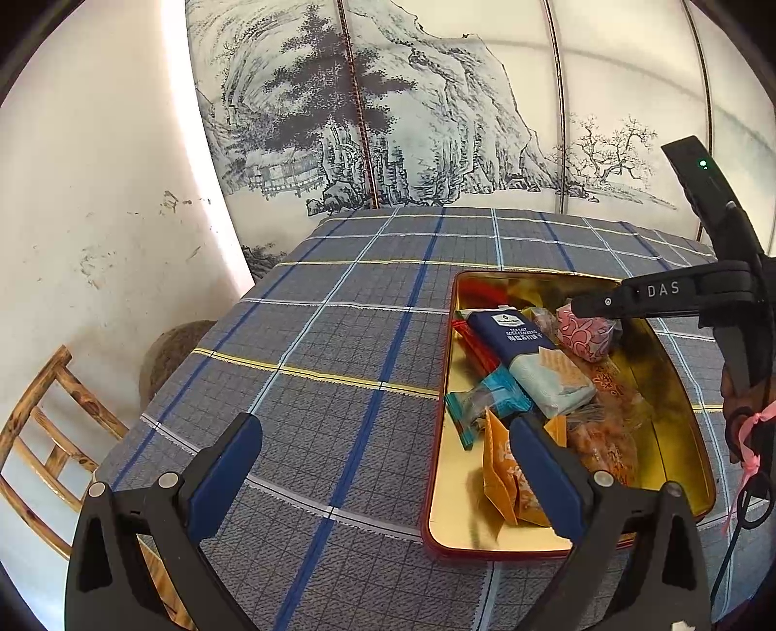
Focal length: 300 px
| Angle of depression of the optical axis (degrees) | 35 |
